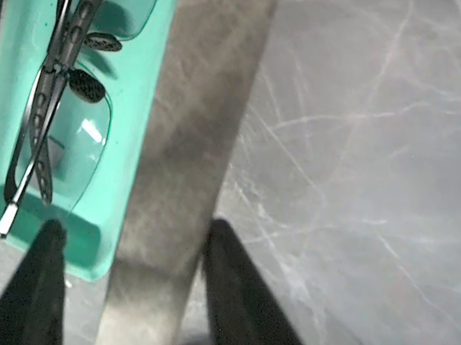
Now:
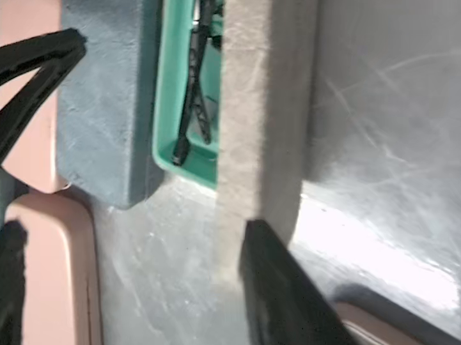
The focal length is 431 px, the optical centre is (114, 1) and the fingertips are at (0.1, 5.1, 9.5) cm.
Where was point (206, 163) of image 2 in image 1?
[39, 223]
